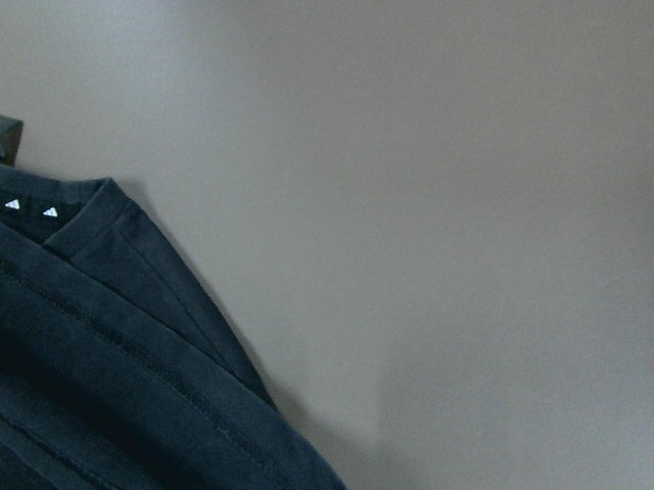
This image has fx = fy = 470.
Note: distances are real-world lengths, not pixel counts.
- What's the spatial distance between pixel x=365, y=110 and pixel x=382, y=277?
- 9.8cm
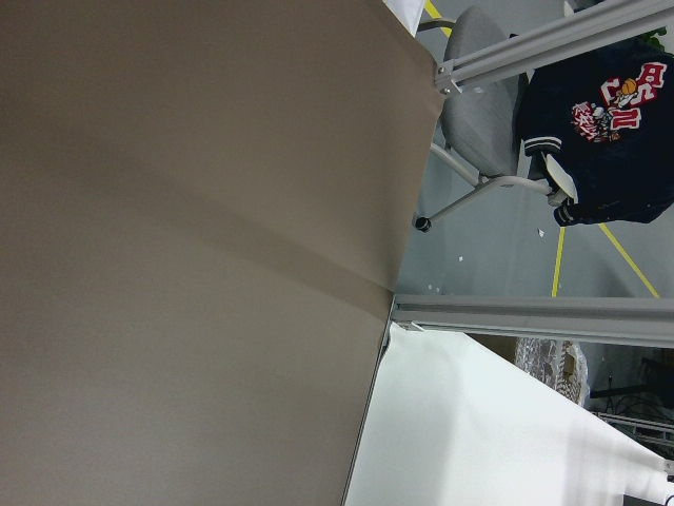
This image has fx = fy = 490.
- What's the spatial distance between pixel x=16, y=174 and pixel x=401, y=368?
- 39.1cm
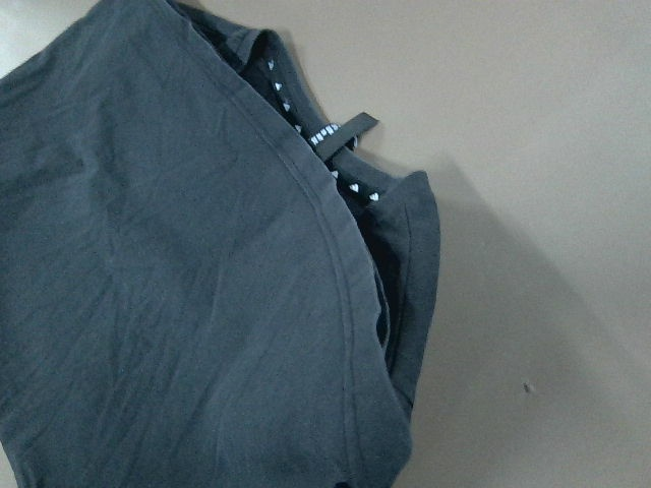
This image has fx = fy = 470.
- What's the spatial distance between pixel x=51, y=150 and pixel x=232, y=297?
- 23.2cm
